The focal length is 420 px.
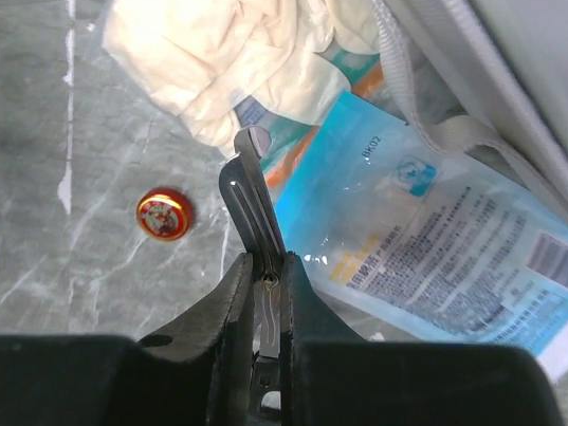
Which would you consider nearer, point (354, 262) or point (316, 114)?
point (316, 114)

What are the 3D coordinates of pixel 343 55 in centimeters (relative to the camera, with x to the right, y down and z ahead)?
(2.3, -6.1, 16.1)

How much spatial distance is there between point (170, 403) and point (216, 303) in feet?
0.170

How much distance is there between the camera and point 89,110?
0.597 ft

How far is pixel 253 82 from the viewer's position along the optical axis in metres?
0.165

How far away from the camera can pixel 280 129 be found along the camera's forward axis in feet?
0.580

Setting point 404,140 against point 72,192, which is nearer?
point 404,140

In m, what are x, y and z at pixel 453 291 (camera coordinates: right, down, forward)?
(0.079, 0.036, 0.193)

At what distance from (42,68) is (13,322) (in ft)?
0.509

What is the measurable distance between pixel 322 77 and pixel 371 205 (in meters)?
0.059

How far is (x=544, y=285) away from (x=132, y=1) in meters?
0.208

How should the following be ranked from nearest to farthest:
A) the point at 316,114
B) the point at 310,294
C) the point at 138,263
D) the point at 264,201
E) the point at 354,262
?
the point at 310,294 → the point at 264,201 → the point at 316,114 → the point at 354,262 → the point at 138,263

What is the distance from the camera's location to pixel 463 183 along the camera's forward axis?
17.8 centimetres

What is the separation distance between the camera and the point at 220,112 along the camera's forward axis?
0.172 metres

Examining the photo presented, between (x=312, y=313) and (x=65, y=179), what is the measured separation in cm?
16.1

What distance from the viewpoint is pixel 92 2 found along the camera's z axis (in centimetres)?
16.2

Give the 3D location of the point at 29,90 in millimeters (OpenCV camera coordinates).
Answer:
(-112, -54, 180)

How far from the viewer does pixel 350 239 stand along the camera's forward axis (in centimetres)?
19.3

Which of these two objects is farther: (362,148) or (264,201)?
(362,148)

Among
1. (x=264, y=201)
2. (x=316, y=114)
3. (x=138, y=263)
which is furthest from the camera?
(x=138, y=263)

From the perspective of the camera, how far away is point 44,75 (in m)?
0.177

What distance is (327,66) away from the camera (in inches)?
6.41
